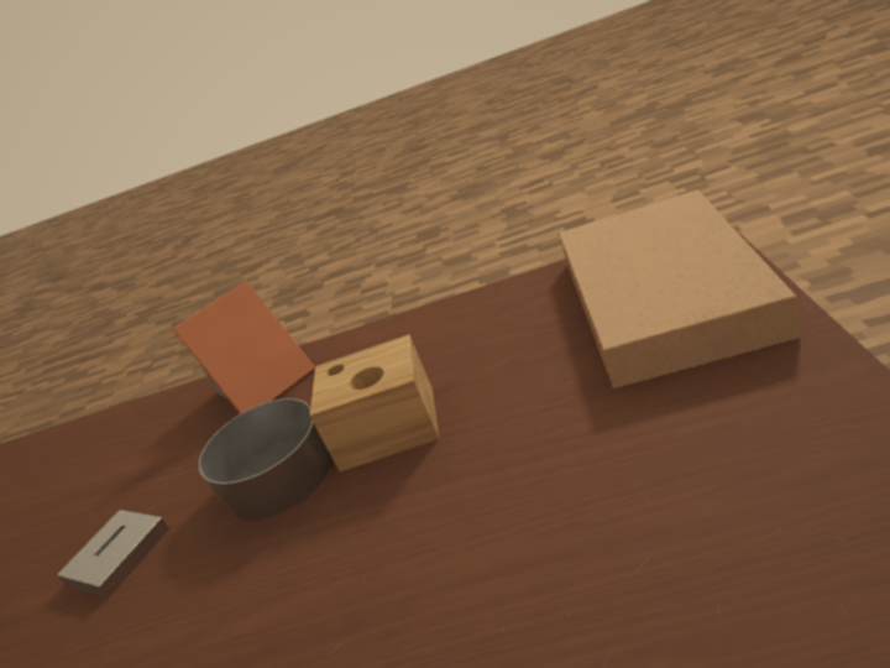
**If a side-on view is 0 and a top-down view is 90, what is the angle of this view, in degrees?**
approximately 29°

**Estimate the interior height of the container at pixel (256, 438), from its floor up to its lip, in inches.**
approximately 1.3 inches

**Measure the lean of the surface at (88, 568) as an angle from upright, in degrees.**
approximately 90°

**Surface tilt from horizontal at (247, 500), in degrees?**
approximately 86°

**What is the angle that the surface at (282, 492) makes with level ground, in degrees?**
approximately 86°

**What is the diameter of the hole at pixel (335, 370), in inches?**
approximately 0.5 inches

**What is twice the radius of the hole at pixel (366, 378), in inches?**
approximately 1.0 inches

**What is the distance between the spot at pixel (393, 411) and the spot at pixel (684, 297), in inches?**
approximately 8.6 inches

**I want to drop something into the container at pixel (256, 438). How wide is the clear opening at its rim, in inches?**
approximately 3.4 inches

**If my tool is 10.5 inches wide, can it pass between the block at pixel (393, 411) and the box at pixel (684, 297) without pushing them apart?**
no

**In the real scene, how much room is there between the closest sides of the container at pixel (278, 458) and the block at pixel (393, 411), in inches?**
approximately 0.2 inches

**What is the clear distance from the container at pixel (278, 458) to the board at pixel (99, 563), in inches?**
approximately 1.7 inches

